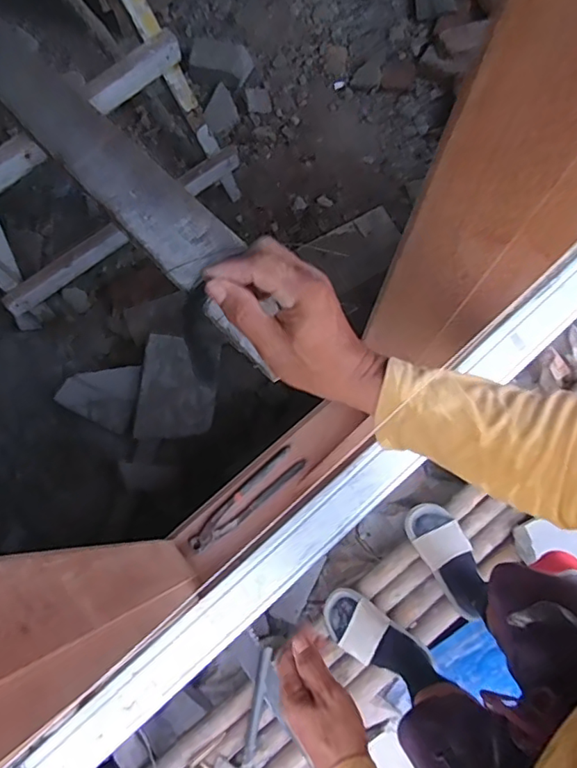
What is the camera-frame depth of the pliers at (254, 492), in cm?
88.4
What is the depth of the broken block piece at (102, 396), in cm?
146.7
